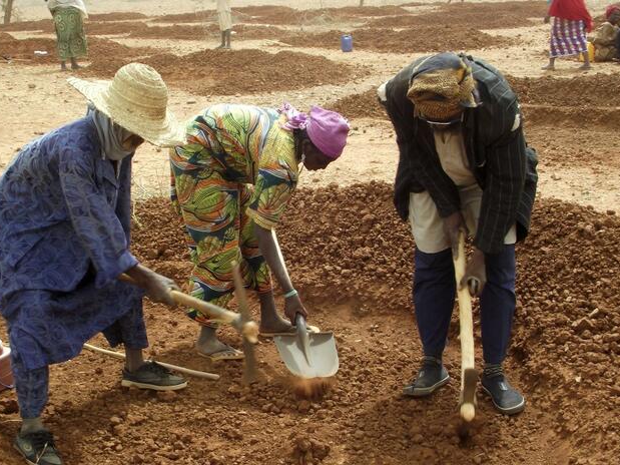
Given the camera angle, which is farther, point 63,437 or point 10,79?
point 10,79

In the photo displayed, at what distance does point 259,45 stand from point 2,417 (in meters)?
12.9

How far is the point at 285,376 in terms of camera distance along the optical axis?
3.36m

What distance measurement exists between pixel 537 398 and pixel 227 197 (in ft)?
5.12

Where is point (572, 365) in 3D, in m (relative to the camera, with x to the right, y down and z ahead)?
(1.11, 0.56, 3.12)

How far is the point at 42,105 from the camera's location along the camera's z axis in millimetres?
9084

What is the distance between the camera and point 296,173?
9.08 feet

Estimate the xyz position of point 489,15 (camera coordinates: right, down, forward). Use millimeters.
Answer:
(4524, -5478, 18497)

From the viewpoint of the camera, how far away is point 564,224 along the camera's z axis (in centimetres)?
397

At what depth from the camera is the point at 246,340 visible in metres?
3.01

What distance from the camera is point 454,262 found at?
2.76 metres

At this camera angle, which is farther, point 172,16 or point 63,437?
point 172,16

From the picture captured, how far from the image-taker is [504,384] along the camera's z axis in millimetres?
2984

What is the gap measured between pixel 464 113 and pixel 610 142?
16.2 ft

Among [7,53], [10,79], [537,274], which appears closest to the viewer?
[537,274]

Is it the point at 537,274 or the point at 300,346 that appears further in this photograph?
the point at 537,274

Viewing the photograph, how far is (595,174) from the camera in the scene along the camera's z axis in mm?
5679

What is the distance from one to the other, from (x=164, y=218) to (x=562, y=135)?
4.27 meters

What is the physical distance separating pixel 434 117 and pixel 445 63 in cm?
18

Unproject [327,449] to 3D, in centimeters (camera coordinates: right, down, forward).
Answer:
(7, 84, 281)

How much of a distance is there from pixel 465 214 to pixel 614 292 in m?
1.09

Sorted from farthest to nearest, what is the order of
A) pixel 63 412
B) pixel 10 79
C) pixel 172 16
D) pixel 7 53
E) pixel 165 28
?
pixel 172 16 → pixel 165 28 → pixel 7 53 → pixel 10 79 → pixel 63 412

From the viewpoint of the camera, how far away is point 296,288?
4.09 metres
